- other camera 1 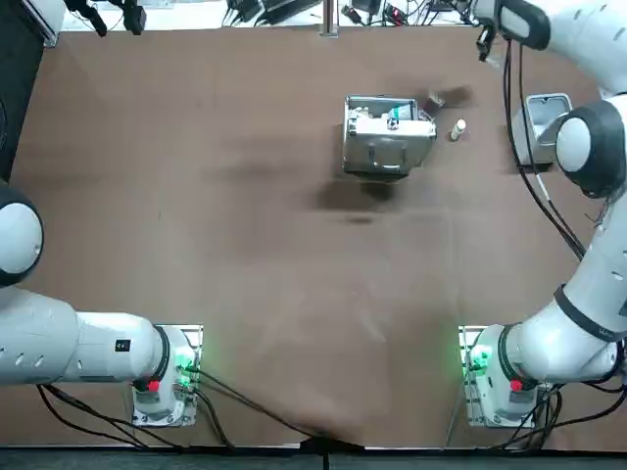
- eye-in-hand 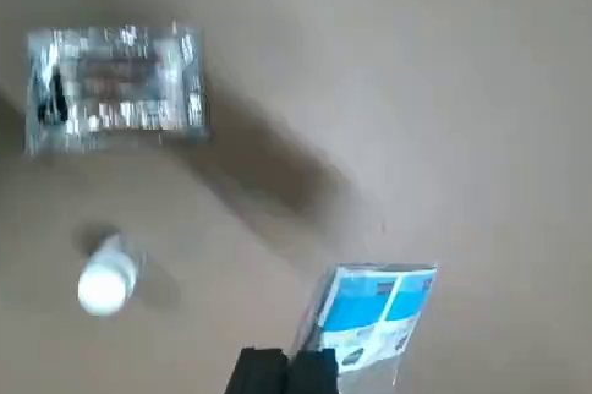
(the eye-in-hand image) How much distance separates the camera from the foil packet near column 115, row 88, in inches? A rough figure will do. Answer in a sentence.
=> The foil packet near column 115, row 88 appears at a camera distance of 12 in.
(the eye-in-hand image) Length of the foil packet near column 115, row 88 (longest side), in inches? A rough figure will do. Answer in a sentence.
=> In real life, the foil packet near column 115, row 88 is about 4 in long.
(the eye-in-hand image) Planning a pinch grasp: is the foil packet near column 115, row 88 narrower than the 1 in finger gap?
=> Nope.
